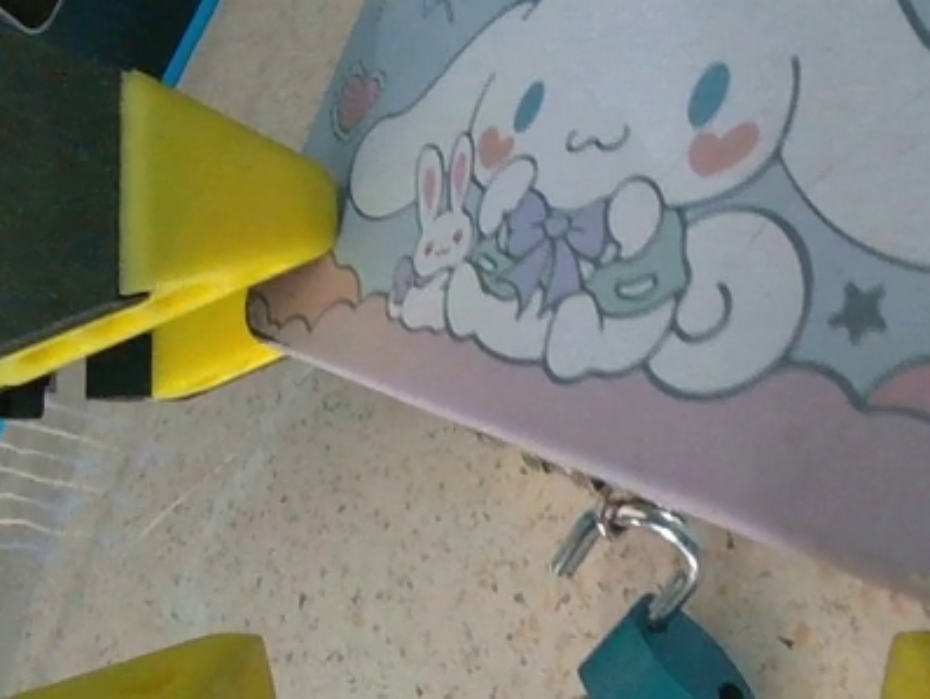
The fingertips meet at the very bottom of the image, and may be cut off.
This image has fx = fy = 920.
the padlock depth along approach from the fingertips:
3.8 centimetres
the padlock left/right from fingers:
1.5 centimetres right
